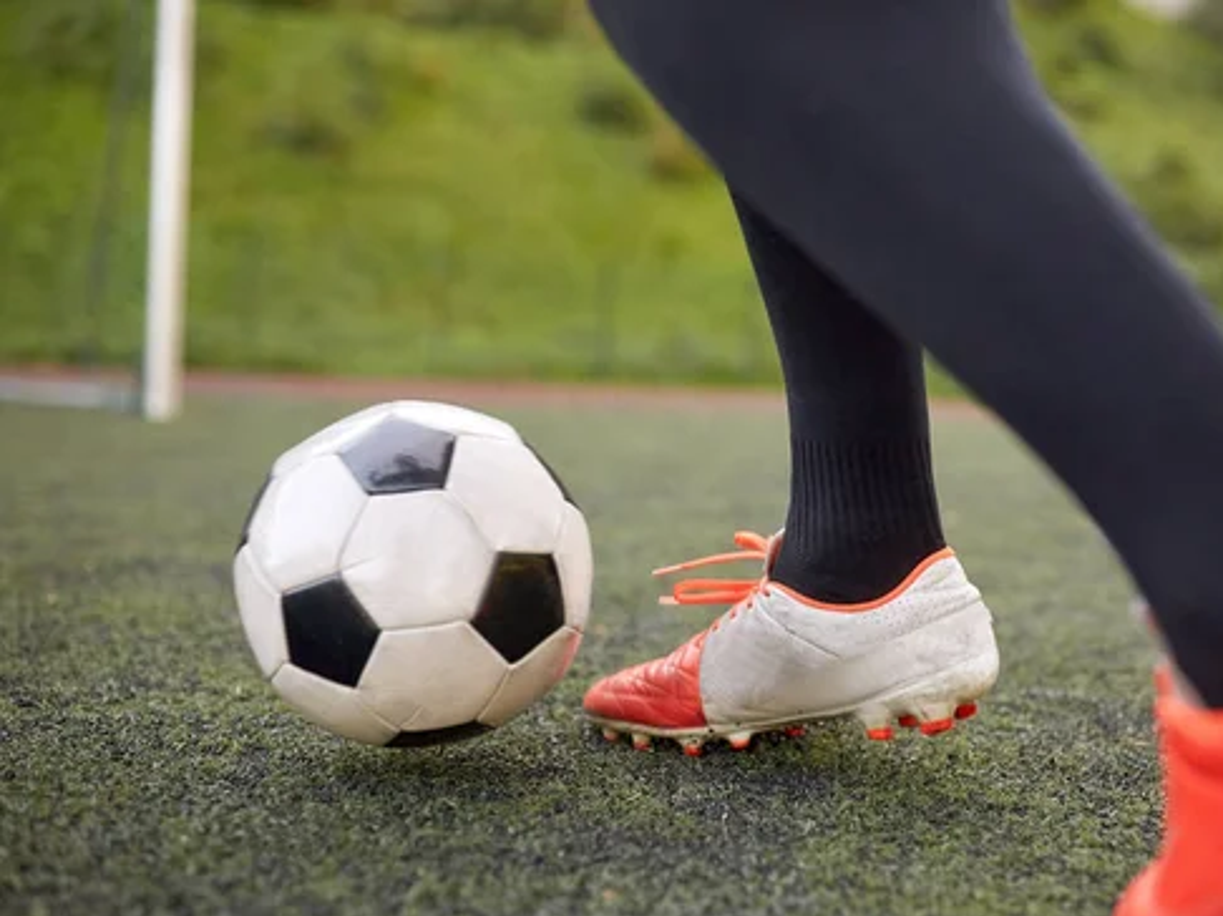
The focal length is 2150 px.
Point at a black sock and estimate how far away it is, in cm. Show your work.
Position in the image: (846, 434)
Edges: (736, 197), (882, 595)
Span in pixels = sqrt((882 - 736)^2 + (595 - 197)^2) = 424 px
Real span ≈ 26.7 cm
Distance = focal length * real span / span in pixels = 2150 * 26.7 / 424 = 135.4 cm
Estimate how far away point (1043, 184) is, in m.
1.014
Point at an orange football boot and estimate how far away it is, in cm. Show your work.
Position in the image: (806, 658)
Edges: (585, 698), (992, 632)
Span in pixels = sqrt((992 - 585)^2 + (698 - 632)^2) = 412 px
Real span ≈ 26.1 cm
Distance = focal length * real span / span in pixels = 2150 * 26.1 / 412 = 136.2 cm
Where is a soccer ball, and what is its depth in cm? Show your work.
Position in the image: (413, 575)
Edges: (237, 595), (590, 557)
Span in pixels = sqrt((590 - 237)^2 + (595 - 557)^2) = 355 px
Real span ≈ 22.0 cm
Distance = focal length * real span / span in pixels = 2150 * 22.0 / 355 = 133.2 cm
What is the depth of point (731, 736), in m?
1.406
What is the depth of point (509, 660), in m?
1.341
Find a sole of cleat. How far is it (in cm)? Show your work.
Position in the image: (874, 710)
Edges: (607, 736), (995, 680)
Span in pixels = sqrt((995 - 607)^2 + (736 - 680)^2) = 392 px
Real span ≈ 24.4 cm
Distance = focal length * real span / span in pixels = 2150 * 24.4 / 392 = 133.8 cm
